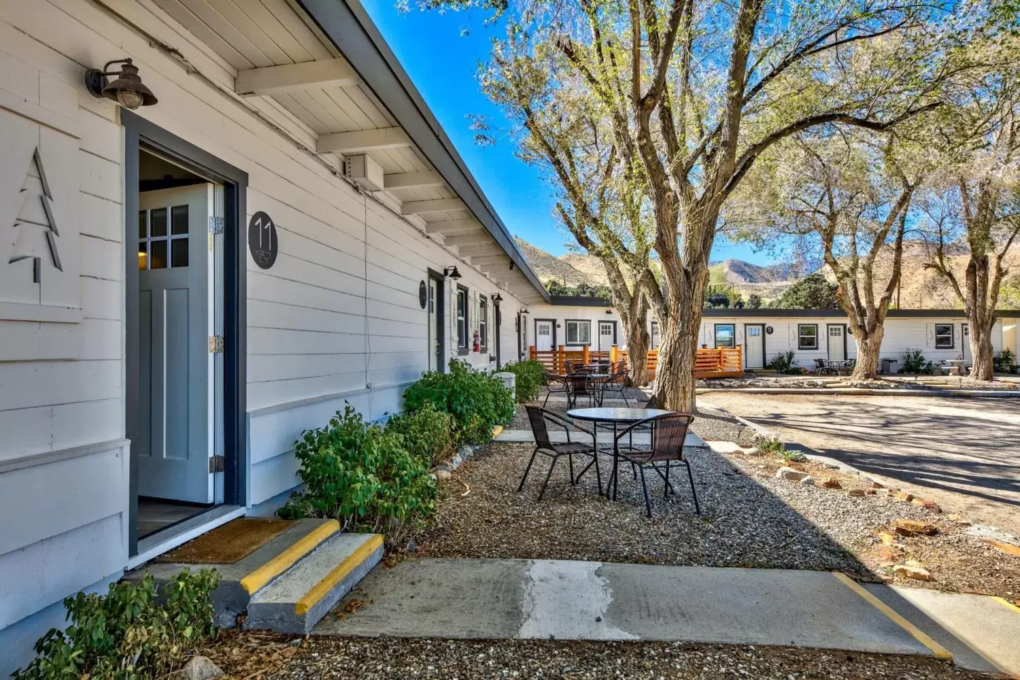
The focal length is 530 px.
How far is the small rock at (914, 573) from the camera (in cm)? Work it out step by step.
Endpoints: (893, 570), (932, 576)
Physical span ≈ 21.9 cm
Span in the image = √((932 − 893)² + (576 − 570)²) = 39 px
Depth = focal length × physical span / span in the image = 530 × 21.9 / 39 = 297.6 cm
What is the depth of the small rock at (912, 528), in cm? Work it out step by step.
Endpoints: (890, 524), (939, 531)
Physical span ≈ 33.9 cm
Span in the image = √((939 − 890)² + (531 − 524)²) = 49 px
Depth = focal length × physical span / span in the image = 530 × 33.9 / 49 = 366.7 cm
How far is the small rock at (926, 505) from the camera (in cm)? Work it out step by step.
Endpoints: (911, 501), (942, 511)
Physical span ≈ 25.7 cm
Span in the image = √((942 − 911)² + (511 − 501)²) = 33 px
Depth = focal length × physical span / span in the image = 530 × 25.7 / 33 = 412.8 cm
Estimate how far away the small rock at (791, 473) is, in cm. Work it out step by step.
Endpoints: (776, 471), (807, 476)
Physical span ≈ 29.9 cm
Span in the image = √((807 − 776)² + (476 − 471)²) = 31 px
Depth = focal length × physical span / span in the image = 530 × 29.9 / 31 = 511.2 cm
